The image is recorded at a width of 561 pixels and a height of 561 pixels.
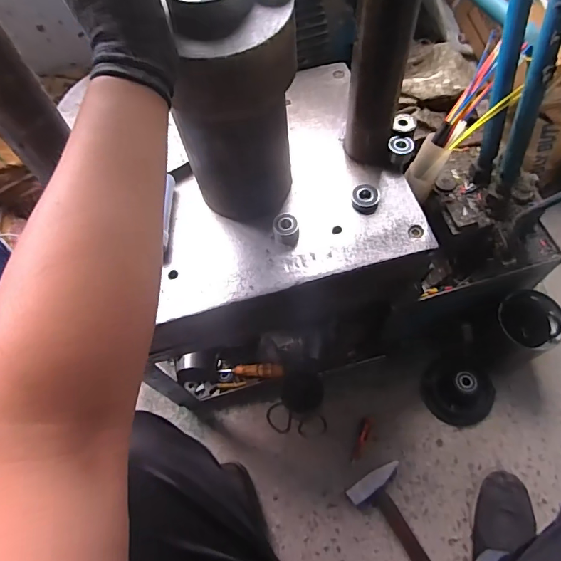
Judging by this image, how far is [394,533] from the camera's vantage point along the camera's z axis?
803 mm

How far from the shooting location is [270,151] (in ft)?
1.75

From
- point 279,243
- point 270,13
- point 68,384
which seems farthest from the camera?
point 279,243

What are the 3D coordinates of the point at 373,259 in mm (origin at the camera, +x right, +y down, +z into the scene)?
(120, -27, 552)

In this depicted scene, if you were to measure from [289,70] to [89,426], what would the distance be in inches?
14.67

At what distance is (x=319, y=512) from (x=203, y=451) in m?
0.45

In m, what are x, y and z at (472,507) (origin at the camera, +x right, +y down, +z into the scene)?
(0.366, 0.433, 0.812)

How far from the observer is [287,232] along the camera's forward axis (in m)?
0.56

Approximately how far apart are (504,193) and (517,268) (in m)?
0.18

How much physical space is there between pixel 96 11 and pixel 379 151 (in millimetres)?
404

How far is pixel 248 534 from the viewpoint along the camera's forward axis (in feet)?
1.53

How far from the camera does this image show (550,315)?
30.52 inches

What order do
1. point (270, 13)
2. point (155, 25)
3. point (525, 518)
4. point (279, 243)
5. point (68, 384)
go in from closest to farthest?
point (68, 384)
point (155, 25)
point (270, 13)
point (279, 243)
point (525, 518)

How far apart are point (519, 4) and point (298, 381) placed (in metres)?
0.68

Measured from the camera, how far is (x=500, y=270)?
75.4cm

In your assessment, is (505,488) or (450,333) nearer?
(505,488)

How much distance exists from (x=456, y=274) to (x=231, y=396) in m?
0.52

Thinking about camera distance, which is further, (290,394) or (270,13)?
(290,394)

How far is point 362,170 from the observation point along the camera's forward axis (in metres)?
0.62

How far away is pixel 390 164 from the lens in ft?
2.02

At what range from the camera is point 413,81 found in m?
0.75

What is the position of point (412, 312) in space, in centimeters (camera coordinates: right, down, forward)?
(28.0, 6.7, 90.2)

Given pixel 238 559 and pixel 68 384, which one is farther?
pixel 238 559
